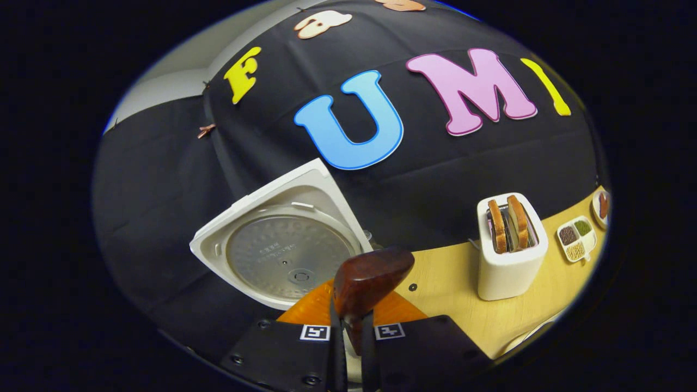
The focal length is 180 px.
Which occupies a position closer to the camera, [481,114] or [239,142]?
[481,114]

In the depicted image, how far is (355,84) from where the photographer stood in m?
0.397

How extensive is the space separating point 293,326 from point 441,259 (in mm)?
494

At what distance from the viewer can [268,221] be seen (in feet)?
0.636

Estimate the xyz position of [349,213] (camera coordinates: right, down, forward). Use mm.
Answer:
(1, 17, 201)

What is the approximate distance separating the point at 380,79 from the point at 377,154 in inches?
10.25

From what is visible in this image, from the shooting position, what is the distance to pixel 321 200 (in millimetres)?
197

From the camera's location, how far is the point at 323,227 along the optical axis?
211 mm

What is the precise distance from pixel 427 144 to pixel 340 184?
29.9 centimetres

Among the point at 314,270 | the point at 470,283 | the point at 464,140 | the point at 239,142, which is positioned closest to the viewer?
the point at 314,270

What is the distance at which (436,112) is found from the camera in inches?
14.60

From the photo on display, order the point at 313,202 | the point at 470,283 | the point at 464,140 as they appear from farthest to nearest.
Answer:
the point at 464,140 > the point at 470,283 > the point at 313,202

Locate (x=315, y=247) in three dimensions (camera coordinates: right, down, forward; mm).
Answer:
(-45, 72, 221)

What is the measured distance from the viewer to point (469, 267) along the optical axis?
1.136 feet

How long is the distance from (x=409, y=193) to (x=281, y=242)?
1.316 ft

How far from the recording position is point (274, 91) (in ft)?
1.455

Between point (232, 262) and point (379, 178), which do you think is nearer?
point (232, 262)

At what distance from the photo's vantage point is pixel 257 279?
230mm

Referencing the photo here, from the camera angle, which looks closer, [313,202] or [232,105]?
[313,202]

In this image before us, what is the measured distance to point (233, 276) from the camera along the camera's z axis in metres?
0.213

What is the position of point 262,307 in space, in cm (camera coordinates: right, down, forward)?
(-55.6, 78.4, 81.2)

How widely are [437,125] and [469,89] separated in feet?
0.585

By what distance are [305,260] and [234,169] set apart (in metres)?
0.590
